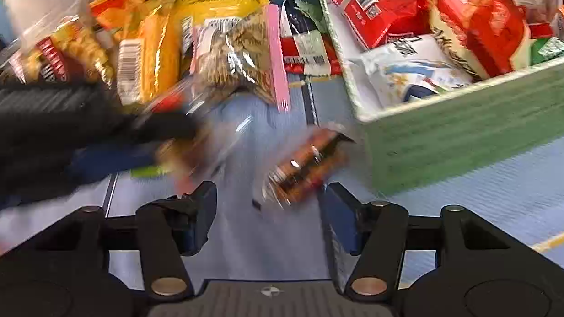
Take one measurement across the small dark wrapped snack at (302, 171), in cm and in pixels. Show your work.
Real size ~ 5.9 cm
Opposite edges: (269, 209), (340, 130)
Size in pixels = sqrt((340 - 269)**2 + (209 - 130)**2) = 106 px
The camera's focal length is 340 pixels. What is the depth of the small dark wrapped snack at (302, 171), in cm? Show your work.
Depth = focal length * real size / size in pixels = 340 * 5.9 / 106 = 18.9 cm
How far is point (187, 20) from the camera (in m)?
0.28
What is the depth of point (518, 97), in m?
0.12
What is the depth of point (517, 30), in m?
0.14
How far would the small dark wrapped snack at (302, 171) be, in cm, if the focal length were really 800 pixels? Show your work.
Depth = focal length * real size / size in pixels = 800 * 5.9 / 106 = 44.5 cm
